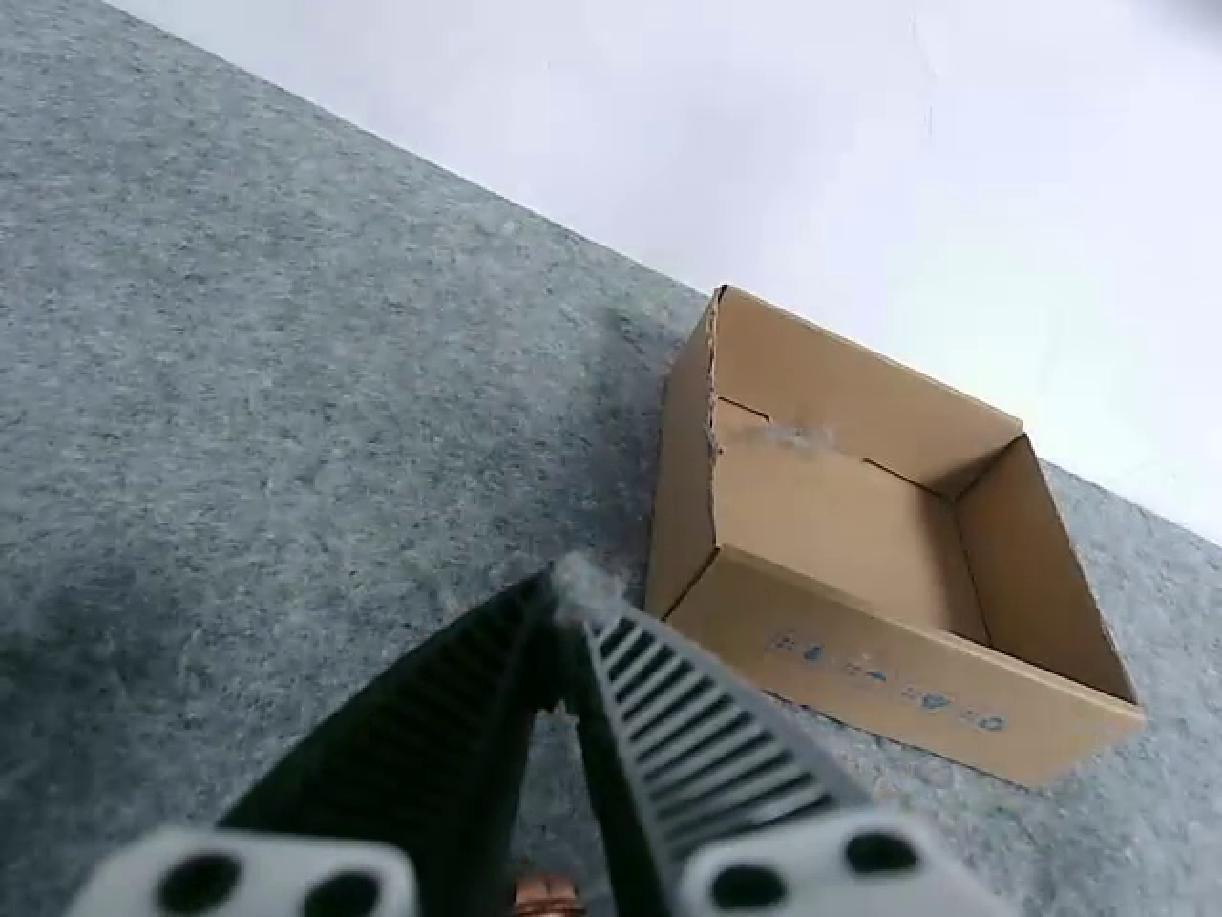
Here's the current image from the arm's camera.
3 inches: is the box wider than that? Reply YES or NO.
YES
